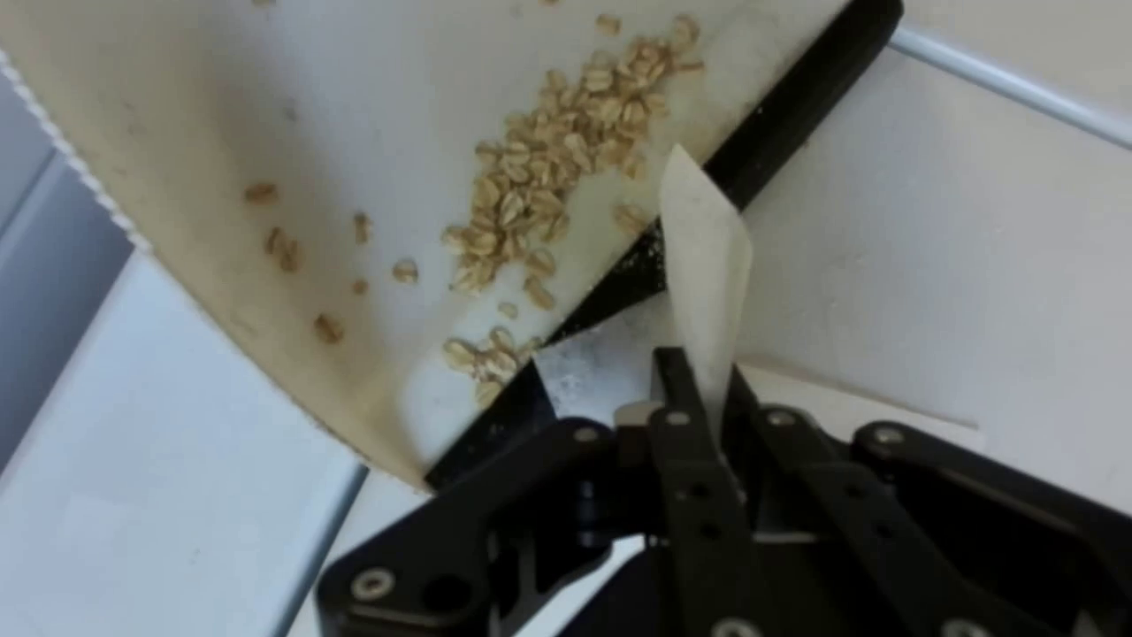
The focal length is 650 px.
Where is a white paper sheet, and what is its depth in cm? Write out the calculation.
Location: (704, 257)
Endpoints: (668, 296), (747, 289)
Size in pixels = √((747 - 668)² + (296 - 289)²) = 79 px
Actual size ≈ 1.9 cm
Depth = focal length · actual size / size in pixels = 650 · 1.9 / 79 = 15.6 cm
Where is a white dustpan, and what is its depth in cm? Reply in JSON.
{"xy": [371, 98], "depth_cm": 19.0}
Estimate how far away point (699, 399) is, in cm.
14.0
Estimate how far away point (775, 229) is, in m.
0.191
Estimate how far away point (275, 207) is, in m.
0.184
